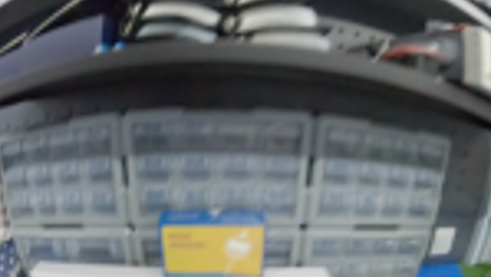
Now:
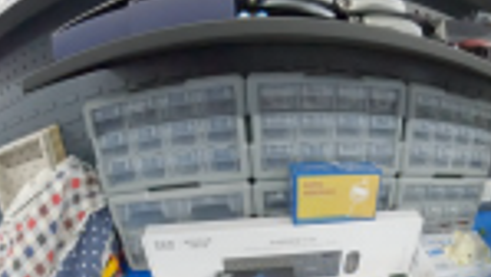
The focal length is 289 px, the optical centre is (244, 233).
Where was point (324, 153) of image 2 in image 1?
[206, 200]
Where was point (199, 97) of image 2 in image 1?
[81, 136]
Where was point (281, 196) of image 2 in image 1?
[162, 245]
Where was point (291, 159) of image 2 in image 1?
[168, 206]
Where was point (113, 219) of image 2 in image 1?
[17, 250]
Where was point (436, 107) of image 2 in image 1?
[357, 143]
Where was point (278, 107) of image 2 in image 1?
[154, 147]
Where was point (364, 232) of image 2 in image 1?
out of view
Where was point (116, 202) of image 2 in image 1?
[19, 235]
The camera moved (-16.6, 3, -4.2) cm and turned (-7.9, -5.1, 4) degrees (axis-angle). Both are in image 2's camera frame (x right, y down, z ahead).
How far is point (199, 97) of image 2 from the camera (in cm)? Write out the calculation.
Same point in image 1: (81, 136)
Lens distortion: too large to triangulate
Depth by eye ≈ 43.1 cm
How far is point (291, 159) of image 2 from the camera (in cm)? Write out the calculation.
Same point in image 1: (168, 206)
Lens distortion: small
Corrected for the turn = (168, 206) rotated by (7.9, 5.1, -4) degrees = (191, 171)
Parallax in x = 191 - 291 = -100 px
Pixels from centre = 191 - 244 = -53 px
Depth = (focal length · move right - pixels from centre · move ahead) / parallax = (289 · (-16.6) - (-53) · (-4.2)) / (-100) = (-4797.4 - 222.6) / (-100) = -5020 / (-100) = 50.2 cm
